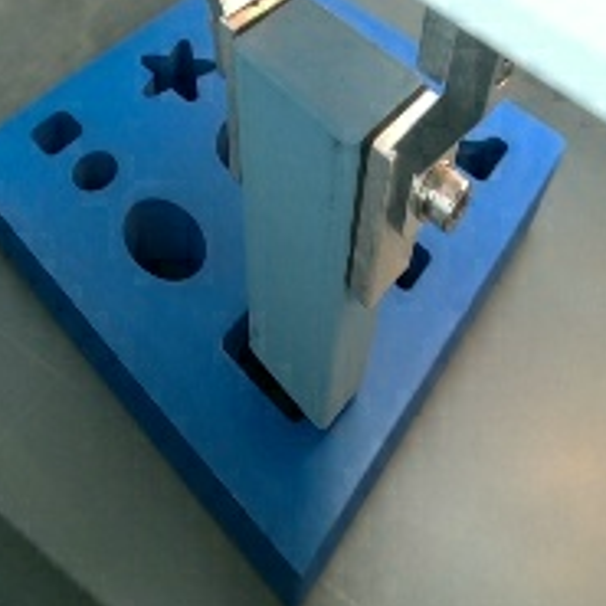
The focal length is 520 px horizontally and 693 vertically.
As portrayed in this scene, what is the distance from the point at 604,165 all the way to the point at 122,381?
32.5 cm

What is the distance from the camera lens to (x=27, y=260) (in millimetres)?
240

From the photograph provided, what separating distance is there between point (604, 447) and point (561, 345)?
45 millimetres

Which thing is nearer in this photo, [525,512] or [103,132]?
[525,512]

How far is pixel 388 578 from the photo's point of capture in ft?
0.717

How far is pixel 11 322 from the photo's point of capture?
26.5 cm

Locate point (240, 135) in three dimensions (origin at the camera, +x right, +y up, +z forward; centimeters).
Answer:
(-1.7, 3.5, 14.3)

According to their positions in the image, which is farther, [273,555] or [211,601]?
[211,601]

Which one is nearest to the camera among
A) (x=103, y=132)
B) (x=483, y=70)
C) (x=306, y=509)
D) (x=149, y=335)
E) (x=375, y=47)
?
(x=483, y=70)

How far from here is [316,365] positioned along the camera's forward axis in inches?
6.76

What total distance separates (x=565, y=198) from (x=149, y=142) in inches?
10.16

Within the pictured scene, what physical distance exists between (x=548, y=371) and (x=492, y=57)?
20.7 centimetres

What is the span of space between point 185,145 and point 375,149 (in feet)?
0.561

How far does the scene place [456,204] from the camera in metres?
0.114

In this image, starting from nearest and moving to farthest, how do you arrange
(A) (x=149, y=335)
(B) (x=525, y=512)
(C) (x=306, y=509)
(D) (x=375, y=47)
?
(D) (x=375, y=47), (C) (x=306, y=509), (A) (x=149, y=335), (B) (x=525, y=512)

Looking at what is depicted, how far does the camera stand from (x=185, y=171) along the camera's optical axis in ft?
0.832

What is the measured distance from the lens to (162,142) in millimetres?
262

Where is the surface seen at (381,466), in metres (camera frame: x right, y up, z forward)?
(0.034, -0.053, 0.223)

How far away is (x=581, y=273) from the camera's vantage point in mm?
306

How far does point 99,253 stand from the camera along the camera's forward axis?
0.742 ft

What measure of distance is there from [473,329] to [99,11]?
28.7 cm

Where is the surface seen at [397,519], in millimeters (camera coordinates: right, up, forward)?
(43, -73, 231)

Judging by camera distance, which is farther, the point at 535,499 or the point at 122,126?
the point at 122,126
